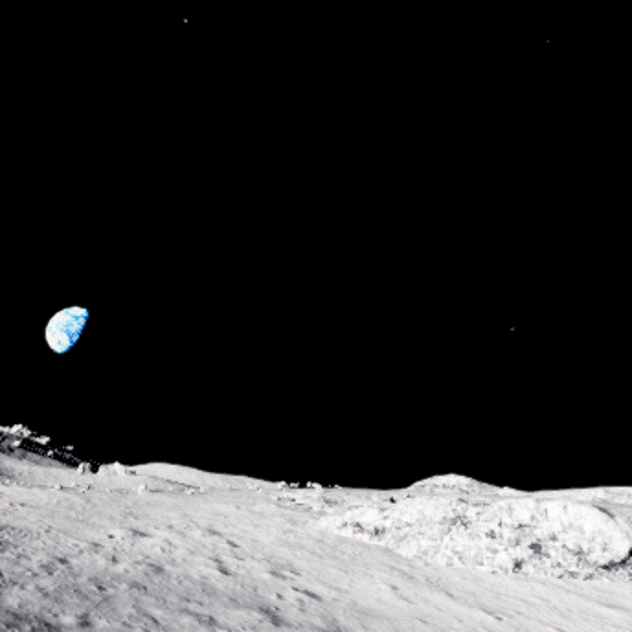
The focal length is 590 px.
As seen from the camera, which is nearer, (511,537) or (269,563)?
(269,563)

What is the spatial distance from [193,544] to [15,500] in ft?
36.2

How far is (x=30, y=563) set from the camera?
47.6 ft

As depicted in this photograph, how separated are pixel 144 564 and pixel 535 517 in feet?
43.0

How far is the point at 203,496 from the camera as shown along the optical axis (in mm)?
32200

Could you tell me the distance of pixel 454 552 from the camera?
21008 mm

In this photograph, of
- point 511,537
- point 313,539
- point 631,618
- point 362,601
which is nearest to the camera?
point 362,601

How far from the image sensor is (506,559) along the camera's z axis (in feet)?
67.0

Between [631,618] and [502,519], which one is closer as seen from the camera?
[631,618]

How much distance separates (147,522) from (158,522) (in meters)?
0.49

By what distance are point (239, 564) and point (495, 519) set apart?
920cm

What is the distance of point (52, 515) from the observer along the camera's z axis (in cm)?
2295

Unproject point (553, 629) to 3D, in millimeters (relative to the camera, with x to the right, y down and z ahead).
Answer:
(6140, 8378, 15798)

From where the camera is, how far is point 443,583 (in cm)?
1890

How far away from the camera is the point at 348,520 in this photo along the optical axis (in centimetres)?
2446

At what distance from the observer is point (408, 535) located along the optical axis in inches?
878

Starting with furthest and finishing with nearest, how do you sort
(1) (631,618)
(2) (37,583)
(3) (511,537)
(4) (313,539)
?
(4) (313,539) → (3) (511,537) → (1) (631,618) → (2) (37,583)

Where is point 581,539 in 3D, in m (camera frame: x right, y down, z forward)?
(8.55, 7.50, 19.94)

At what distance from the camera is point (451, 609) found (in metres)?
16.4

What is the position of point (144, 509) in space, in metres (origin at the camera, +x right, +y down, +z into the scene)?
(-8.20, 9.34, 26.54)

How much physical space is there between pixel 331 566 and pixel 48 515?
1206 cm

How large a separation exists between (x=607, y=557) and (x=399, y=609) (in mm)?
8266

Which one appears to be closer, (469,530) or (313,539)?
(469,530)
